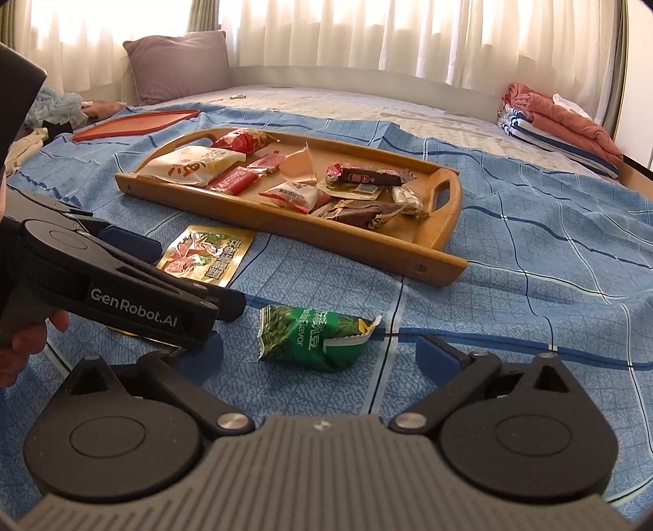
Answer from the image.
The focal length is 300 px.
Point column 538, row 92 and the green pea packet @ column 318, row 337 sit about 65.1 in from each other.
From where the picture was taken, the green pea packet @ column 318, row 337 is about 5.7 in away.
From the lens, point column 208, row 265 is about 8.3 in away.
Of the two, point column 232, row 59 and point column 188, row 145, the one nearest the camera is point column 188, row 145.
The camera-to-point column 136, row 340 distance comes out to 5.9 in.
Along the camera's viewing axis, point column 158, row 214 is 10.6 in out.
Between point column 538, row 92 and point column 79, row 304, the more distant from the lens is point column 538, row 92.
